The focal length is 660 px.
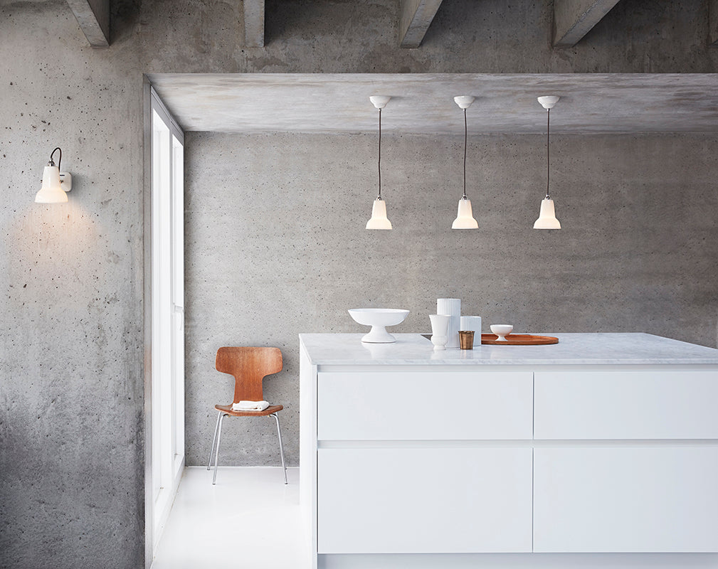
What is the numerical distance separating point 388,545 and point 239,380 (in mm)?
2039

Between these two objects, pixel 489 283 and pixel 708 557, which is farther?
pixel 489 283

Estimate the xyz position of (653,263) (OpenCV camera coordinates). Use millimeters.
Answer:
(2190, -156, 4891)

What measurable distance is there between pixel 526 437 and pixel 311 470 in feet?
3.30

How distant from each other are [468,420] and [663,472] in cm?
91

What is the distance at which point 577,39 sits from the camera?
3.07 meters

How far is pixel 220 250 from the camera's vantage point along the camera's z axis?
4746 millimetres

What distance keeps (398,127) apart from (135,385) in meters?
2.52

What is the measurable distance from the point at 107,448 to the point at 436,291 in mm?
2593

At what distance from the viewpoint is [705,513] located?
117 inches

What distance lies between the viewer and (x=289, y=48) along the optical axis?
313cm

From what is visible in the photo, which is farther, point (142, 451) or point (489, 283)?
point (489, 283)

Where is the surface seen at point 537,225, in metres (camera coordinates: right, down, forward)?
(1.04, -0.34, 3.84)

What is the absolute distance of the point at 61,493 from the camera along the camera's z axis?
3.00 m

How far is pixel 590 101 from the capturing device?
12.4 ft

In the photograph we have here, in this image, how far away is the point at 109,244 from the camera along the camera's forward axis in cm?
304

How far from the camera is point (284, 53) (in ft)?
10.3

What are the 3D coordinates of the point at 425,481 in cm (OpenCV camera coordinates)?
(30, 88, 295)

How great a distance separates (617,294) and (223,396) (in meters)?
3.00

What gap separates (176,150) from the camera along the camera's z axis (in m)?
4.59
